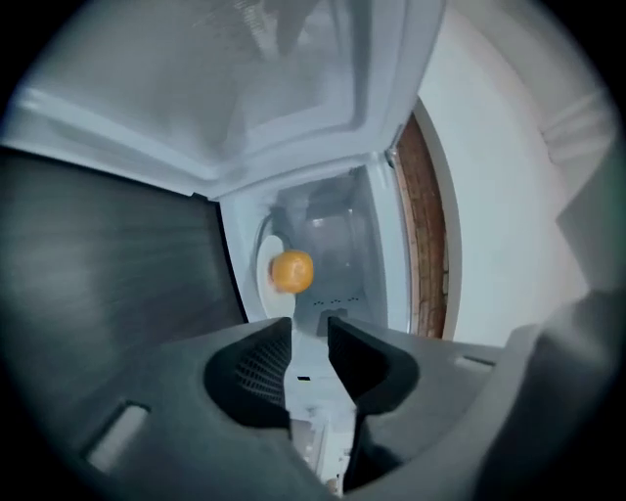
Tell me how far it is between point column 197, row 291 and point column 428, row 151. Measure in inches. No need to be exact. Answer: Close to 36 in.
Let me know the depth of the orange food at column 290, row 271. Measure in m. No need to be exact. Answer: Looks like 0.21 m.
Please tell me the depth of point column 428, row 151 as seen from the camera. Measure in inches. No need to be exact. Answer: The camera is 20 in from point column 428, row 151.
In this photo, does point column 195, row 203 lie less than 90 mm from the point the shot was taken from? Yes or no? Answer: No
